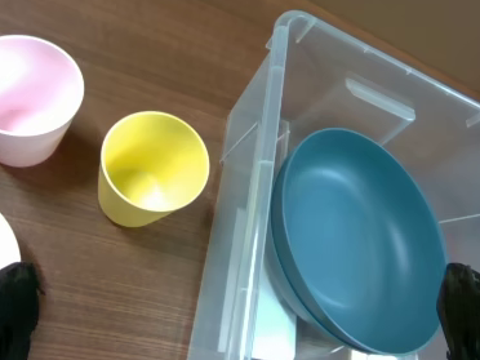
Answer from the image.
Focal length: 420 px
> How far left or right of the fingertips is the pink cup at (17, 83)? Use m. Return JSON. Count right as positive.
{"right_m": -0.172}
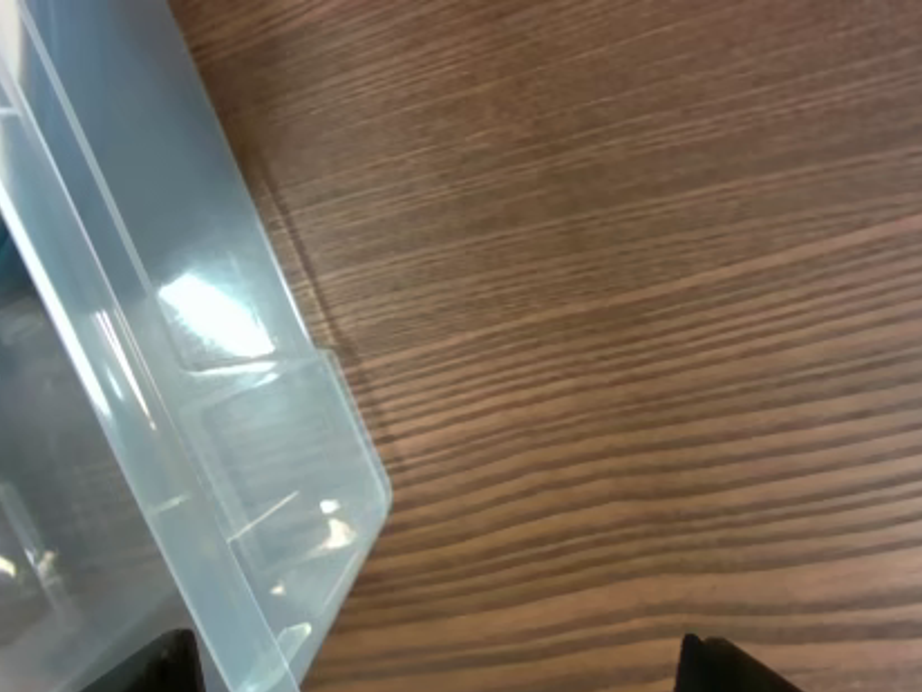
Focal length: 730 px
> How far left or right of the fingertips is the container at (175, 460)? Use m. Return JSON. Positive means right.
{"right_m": -0.057}
